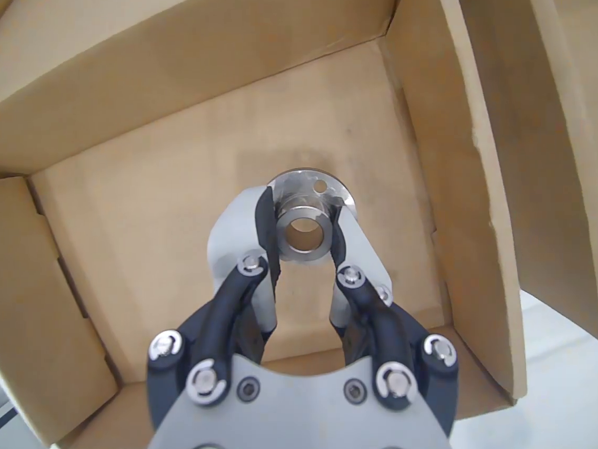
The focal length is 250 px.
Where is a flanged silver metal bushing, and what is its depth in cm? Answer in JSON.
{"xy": [304, 194], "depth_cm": 13.5}
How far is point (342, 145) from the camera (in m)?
0.17
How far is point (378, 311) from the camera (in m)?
0.08
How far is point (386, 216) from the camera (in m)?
0.17
